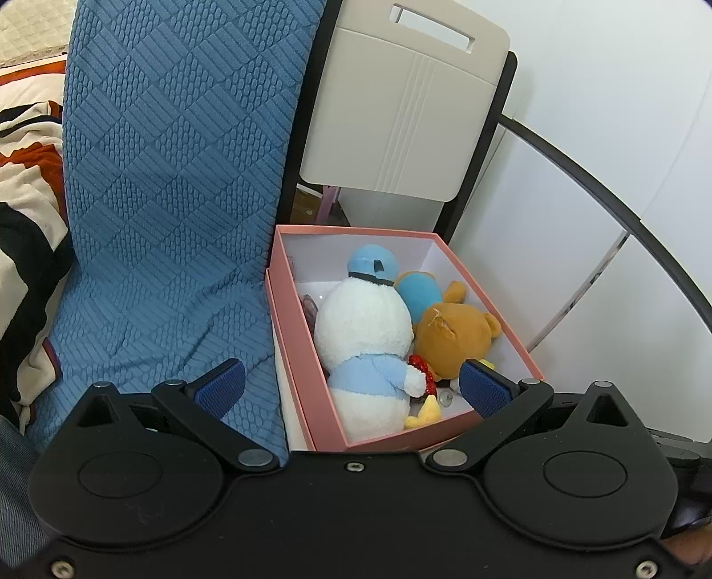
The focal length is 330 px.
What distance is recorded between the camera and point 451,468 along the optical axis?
0.057 m

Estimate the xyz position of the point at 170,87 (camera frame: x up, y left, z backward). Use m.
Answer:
(0.259, 0.240, -0.327)

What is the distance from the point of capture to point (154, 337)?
0.418 m

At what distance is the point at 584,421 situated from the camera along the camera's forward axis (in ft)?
0.212

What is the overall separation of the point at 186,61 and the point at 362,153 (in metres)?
0.303

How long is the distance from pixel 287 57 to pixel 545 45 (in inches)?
21.26

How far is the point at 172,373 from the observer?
397 mm

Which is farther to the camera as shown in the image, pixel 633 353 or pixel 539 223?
pixel 539 223

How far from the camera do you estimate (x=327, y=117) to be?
435 millimetres

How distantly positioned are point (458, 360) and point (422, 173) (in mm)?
329

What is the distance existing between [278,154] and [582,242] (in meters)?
0.516

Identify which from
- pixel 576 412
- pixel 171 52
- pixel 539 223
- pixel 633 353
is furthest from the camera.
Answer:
pixel 539 223

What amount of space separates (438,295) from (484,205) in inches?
12.58

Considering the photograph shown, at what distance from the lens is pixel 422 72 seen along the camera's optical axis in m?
0.429

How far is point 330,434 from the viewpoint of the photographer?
30.9 cm

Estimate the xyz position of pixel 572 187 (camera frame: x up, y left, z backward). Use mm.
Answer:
(176, -392, -481)

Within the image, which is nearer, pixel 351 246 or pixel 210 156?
pixel 210 156

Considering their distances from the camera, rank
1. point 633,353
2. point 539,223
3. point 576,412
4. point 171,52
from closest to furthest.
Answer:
1. point 576,412
2. point 171,52
3. point 633,353
4. point 539,223

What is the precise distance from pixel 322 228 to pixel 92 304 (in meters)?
0.409

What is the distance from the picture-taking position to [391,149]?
507 mm

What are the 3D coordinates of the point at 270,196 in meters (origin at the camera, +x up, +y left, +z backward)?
(0.131, 0.124, -0.469)

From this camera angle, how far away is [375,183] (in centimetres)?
54.0

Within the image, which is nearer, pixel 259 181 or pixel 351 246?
pixel 259 181
